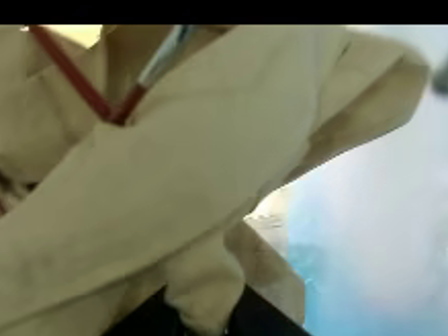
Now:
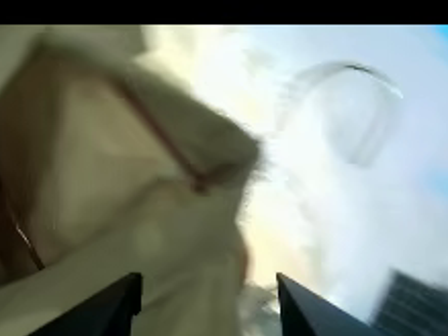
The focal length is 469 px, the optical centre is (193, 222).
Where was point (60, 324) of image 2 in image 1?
on the gripper
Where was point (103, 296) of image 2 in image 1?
on the gripper
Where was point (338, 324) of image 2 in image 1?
on the gripper
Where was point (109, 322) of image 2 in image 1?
on the gripper
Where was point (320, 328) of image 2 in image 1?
on the gripper
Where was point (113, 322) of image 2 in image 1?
on the gripper
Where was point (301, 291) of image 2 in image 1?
on the gripper
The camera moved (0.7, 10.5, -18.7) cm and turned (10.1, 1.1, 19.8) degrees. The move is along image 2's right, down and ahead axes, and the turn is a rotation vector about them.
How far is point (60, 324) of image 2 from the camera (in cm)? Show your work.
Match in image 1: it moves with the camera, so can't triangulate
Depth ≈ 12.2 cm
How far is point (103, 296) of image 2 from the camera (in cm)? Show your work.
Match in image 1: it moves with the camera, so can't triangulate
Depth ≈ 14.2 cm
